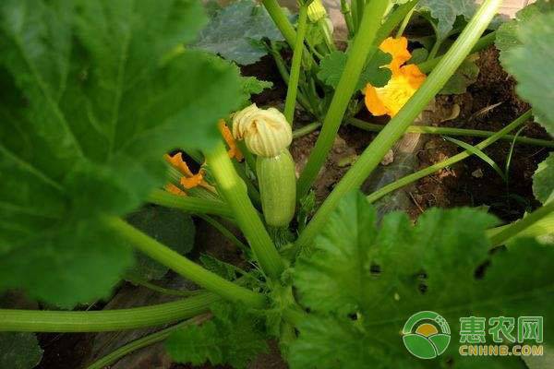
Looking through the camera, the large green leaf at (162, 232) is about 116 centimeters away.
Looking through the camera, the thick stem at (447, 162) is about 117 centimeters away.
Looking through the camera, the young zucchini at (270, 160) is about 101 centimeters away.
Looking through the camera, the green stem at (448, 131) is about 120 centimeters away.
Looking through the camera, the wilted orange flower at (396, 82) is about 121 centimeters away.
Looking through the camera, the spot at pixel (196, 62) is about 75 centimeters away.
